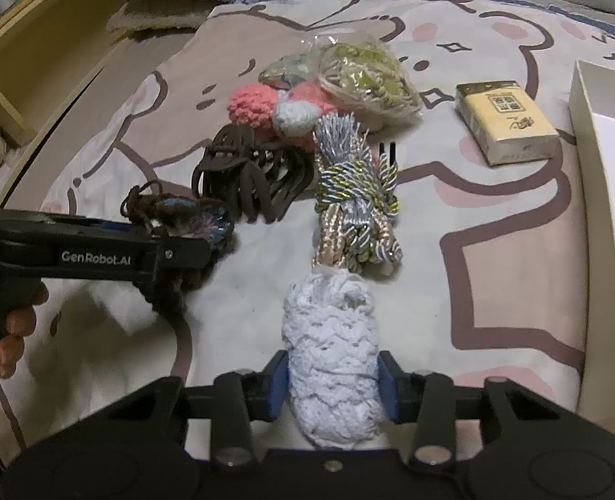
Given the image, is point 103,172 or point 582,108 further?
point 103,172

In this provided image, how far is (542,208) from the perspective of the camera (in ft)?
0.563

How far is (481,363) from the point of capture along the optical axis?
5.56 inches

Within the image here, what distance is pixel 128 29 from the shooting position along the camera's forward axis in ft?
2.072

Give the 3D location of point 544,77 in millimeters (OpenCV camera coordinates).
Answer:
(222, -174, 237)

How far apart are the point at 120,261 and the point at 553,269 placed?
22.1 centimetres

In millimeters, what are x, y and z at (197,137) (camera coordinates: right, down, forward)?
(-114, -116, 324)

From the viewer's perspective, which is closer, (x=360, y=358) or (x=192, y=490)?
(x=192, y=490)

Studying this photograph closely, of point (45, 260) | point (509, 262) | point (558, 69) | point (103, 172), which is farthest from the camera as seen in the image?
point (103, 172)

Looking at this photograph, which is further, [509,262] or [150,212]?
[150,212]

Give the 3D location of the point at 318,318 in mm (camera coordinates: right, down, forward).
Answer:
(4, 26, 129)

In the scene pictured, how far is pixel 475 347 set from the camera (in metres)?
0.146

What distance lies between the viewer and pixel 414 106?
22.6 cm

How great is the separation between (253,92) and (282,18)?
278 millimetres

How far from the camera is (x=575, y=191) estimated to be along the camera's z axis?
17.1 cm

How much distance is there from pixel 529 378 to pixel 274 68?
30.2 centimetres

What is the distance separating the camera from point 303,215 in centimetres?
22.8

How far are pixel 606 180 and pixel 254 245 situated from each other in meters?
0.219

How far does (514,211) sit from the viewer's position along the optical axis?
17.7 centimetres

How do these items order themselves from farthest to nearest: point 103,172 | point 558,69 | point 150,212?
point 103,172
point 558,69
point 150,212

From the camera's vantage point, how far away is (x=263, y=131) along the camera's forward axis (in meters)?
0.259

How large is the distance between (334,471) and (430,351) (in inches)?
4.66

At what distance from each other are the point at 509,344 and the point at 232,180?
0.641 ft
